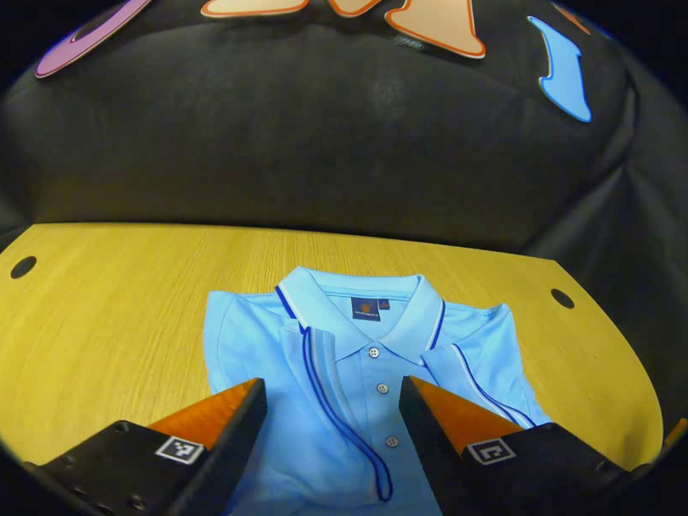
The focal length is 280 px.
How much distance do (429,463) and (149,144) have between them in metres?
0.405

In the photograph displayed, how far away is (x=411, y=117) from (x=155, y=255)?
339 mm

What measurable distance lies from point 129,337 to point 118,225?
242 mm

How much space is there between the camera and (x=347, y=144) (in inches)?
11.37

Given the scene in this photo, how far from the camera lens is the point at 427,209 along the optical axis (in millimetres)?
359

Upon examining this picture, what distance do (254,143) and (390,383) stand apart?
0.982 feet

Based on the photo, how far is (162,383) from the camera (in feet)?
0.429

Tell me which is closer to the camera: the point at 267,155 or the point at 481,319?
the point at 481,319

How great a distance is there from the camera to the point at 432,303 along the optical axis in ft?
0.799

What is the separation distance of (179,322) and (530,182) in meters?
0.497

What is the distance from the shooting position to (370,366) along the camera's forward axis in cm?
18.0

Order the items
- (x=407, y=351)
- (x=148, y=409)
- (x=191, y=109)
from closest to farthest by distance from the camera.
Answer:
(x=148, y=409)
(x=407, y=351)
(x=191, y=109)

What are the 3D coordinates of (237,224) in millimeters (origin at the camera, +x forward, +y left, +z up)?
(339, 140, 52)

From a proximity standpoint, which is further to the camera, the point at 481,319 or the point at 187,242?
the point at 187,242

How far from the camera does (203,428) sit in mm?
77

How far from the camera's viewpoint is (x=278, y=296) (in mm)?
230

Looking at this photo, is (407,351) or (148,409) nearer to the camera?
(148,409)

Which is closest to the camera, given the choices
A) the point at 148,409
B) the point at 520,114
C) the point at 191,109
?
the point at 148,409

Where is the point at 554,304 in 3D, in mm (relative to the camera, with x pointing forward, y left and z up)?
(297, -303, -68)

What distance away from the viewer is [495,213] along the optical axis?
0.377 m

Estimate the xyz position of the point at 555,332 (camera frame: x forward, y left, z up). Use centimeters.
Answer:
(24.3, -25.8, -9.6)

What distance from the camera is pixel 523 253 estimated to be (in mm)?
451

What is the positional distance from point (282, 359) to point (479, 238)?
37.7 cm
